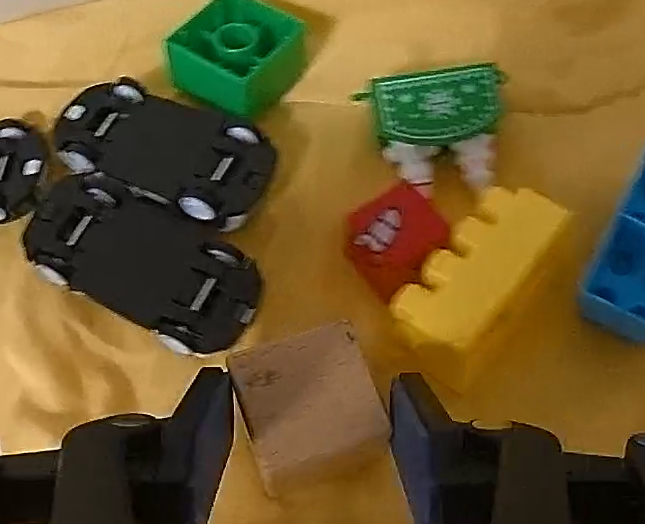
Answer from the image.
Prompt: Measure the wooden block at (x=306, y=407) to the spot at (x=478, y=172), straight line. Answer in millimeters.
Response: 93 millimeters.

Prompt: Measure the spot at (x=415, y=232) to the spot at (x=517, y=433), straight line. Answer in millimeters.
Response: 90 millimeters.

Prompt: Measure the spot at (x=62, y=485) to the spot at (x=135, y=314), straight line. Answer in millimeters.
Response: 99 millimeters.

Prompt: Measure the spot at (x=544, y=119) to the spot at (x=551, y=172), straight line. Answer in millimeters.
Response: 19 millimeters.

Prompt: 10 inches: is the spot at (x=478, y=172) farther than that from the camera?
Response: No.

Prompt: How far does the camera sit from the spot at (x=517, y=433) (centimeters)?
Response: 10.2 centimeters.

